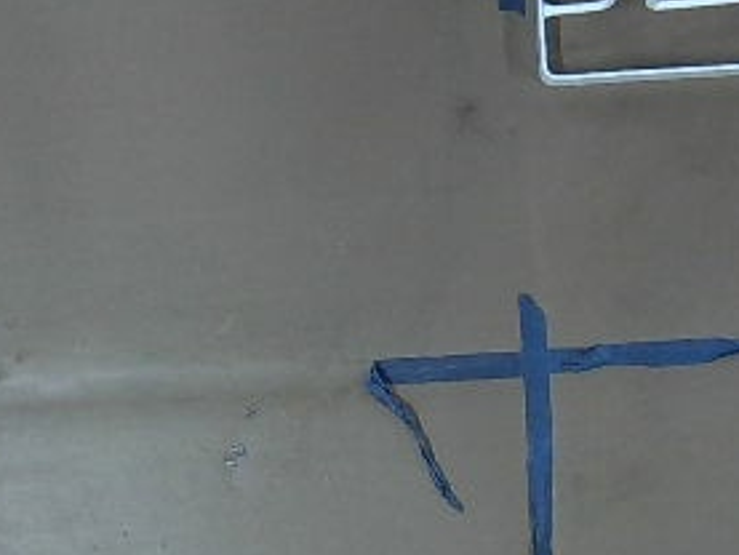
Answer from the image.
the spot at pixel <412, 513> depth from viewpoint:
47.6 centimeters.
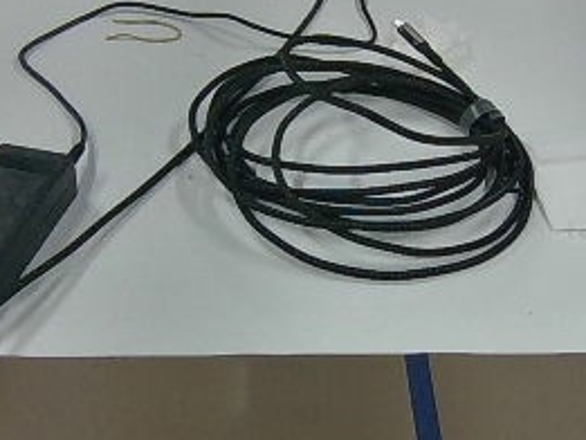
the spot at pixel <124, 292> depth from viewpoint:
58.4 centimeters.
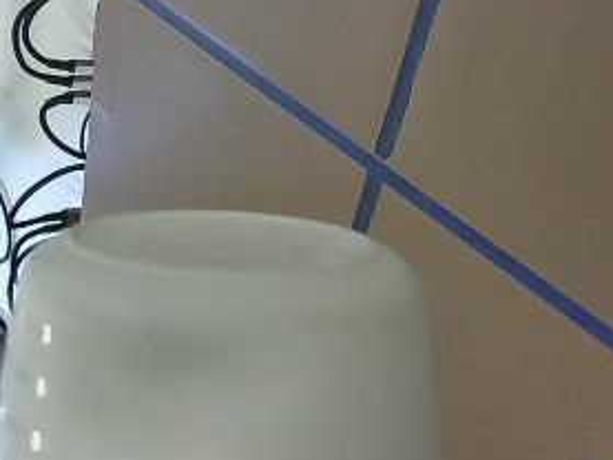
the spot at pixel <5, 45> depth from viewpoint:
92.9 centimeters.
